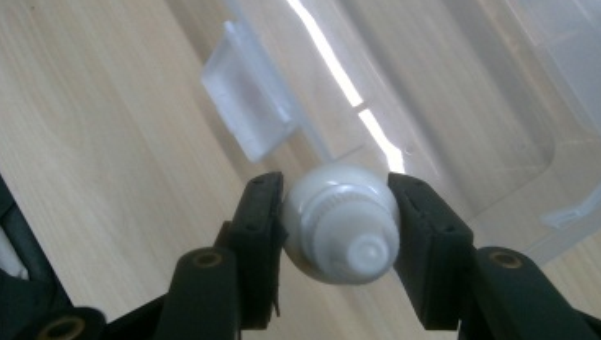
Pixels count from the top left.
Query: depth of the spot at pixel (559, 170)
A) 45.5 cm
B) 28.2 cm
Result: B
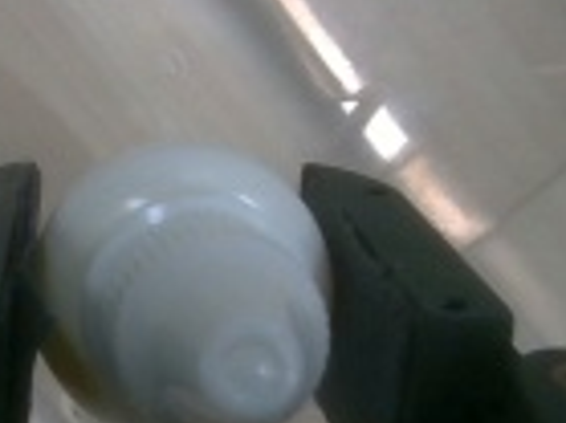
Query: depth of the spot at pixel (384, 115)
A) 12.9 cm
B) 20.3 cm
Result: B
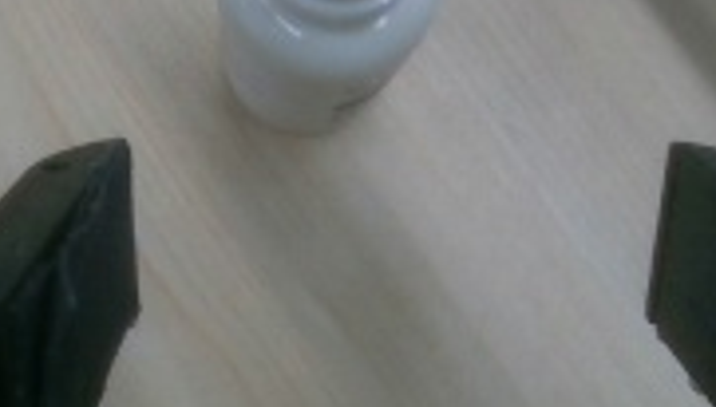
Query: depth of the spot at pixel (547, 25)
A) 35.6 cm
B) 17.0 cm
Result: B
